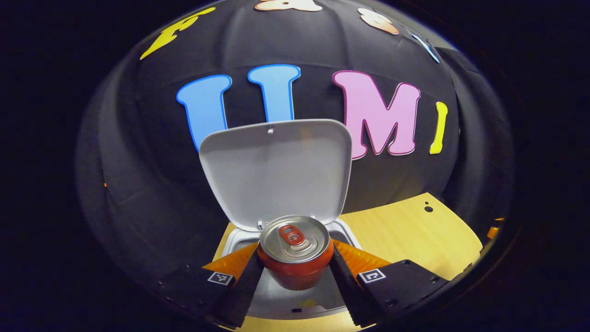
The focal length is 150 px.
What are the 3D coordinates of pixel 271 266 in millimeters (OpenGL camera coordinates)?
(-19, -85, -91)

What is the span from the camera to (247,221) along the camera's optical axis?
0.777 feet

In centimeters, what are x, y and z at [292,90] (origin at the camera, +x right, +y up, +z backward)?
(-0.7, 22.9, -32.3)

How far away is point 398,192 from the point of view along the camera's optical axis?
1.945 ft

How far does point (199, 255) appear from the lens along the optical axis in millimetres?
537

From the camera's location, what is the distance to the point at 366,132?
40.9 centimetres

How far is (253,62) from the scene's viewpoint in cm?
26.6

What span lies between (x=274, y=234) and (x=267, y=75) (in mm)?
375

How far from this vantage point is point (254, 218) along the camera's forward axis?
0.235 m

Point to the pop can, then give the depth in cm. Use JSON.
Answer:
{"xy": [295, 253], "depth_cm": 9.0}

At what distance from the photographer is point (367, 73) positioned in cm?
30.9

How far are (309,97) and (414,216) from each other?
0.730 metres

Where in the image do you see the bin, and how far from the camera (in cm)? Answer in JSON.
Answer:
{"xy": [239, 240], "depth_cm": 22.7}

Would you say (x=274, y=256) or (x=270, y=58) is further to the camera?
(x=270, y=58)

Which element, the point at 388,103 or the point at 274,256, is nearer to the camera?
the point at 274,256

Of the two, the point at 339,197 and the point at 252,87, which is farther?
the point at 252,87

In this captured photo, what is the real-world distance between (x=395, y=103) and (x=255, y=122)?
1.461ft

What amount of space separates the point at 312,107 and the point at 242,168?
277 millimetres

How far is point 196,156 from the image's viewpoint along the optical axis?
36.3cm
